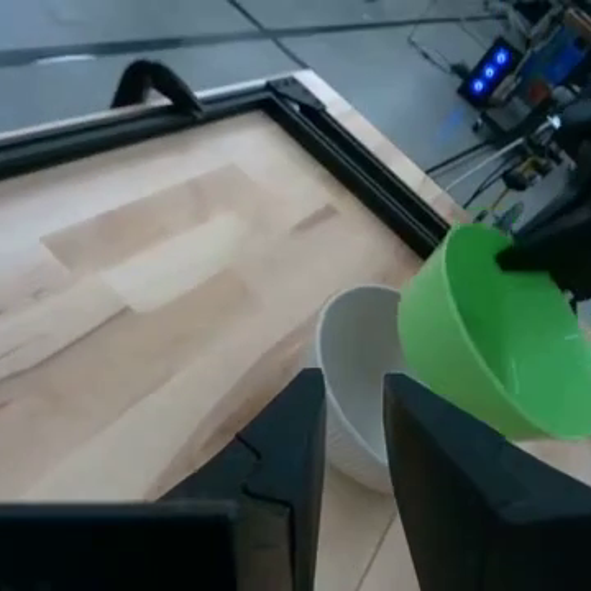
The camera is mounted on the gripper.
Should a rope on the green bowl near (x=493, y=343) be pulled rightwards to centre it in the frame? No.
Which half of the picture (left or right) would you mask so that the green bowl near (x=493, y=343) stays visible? Left.
